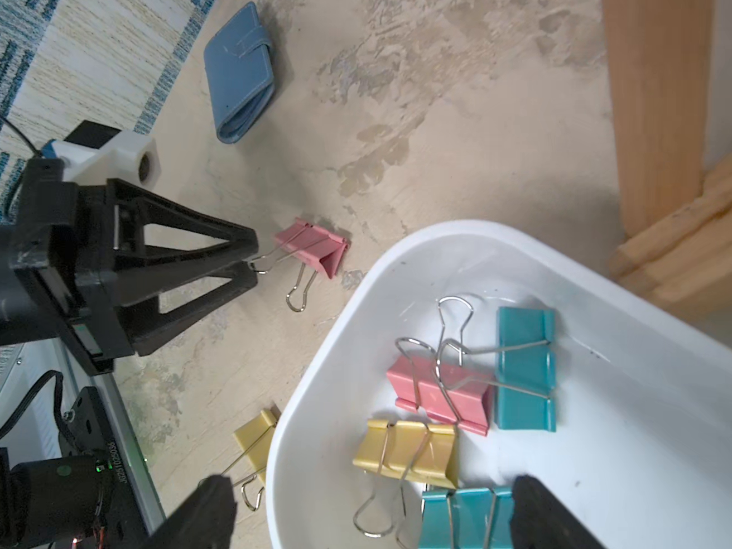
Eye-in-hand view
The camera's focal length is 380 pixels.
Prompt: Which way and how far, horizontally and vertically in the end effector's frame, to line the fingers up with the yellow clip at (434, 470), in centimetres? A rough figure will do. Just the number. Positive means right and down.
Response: [+3, +7]

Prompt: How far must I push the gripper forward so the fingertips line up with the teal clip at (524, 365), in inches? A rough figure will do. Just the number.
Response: 3

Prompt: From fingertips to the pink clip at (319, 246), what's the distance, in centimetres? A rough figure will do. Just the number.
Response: 18

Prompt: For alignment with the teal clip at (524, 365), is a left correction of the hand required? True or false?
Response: false

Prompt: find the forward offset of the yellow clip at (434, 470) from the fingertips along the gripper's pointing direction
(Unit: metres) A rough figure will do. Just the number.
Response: 0.06

